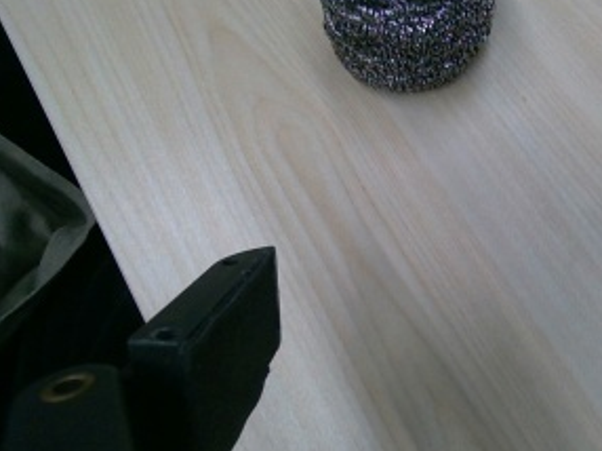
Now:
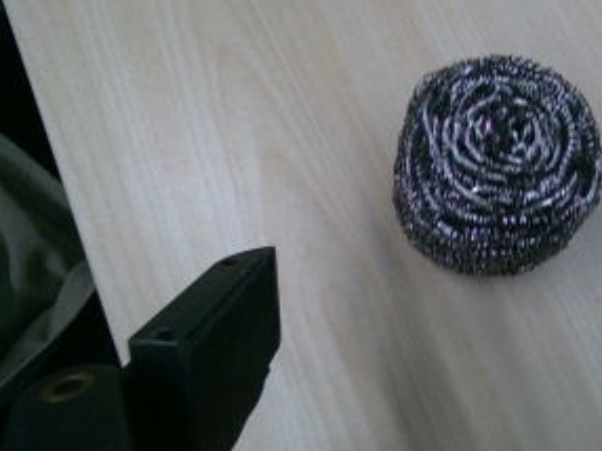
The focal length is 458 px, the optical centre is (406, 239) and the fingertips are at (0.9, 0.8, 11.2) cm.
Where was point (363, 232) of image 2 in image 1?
[307, 79]
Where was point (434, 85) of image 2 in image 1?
out of view
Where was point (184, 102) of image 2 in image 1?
out of view
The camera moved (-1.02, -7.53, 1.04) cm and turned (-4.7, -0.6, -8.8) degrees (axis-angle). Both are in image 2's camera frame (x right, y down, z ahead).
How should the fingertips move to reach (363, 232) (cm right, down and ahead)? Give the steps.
In image 1: (307, 79)
Lens distortion: small
Without the rotation = (307, 79) rotated by (4.7, 0.6, 8.8) degrees = (338, 22)
Shift in y = 22 − 232 = -210 px
Pixels from centre = 22 − 239 = -217 px
Depth = (focal length × move down − pixels from centre × move ahead) ÷ shift = (458 × (-7.53) − (-217) × 1.04) ÷ (-210) = (-3448.74 − (-225.68)) ÷ (-210) = -3223.06 ÷ (-210) = 15.3 cm
Right of the camera = (x − centre x) × depth ÷ focal length = (363 − 406) × 15.3 ÷ 458 = -1.4 cm
Down from the camera = (y − centre y) × depth ÷ focal length = (232 − 239) × 15.3 ÷ 458 = -0.2 cm
Offset = (right, down, depth) − fingertips = (-1.4, -0.2, 15.3) − (0.9, 0.8, 11.2) = (-2.3, -1.0, 4.1) cm
Would the fingertips close on that exact spot? no
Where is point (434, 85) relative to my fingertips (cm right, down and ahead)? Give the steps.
In image 1: out of view, so can't triangulate
Estimated depth ≈ 12.0 cm
Right of the camera = (x − centre x) × depth ÷ focal length = (434 − 406) × 12.0 ÷ 458 = 0.7 cm
Down from the camera = (y − centre y) × depth ÷ focal length = (85 − 239) × 12.0 ÷ 458 = -4.0 cm
Offset = (right, down, depth) − fingertips = (0.7, -4.0, 12.0) − (0.9, 0.8, 11.2) = (-0.2, -4.8, 0.8) cm
Would the fingertips close on that exact spot? no
